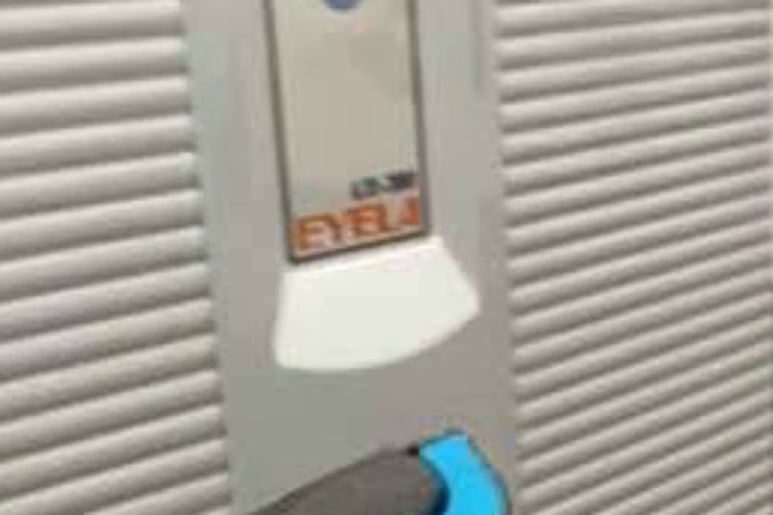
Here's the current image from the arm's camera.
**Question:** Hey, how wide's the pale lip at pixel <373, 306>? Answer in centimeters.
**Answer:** approximately 2.4 cm

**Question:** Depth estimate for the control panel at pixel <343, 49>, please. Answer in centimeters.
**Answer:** approximately 26.4 cm

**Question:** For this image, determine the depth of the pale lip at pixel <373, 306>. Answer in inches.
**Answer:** approximately 10.8 in

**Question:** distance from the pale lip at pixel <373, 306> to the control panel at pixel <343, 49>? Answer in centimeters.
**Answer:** approximately 5.2 cm

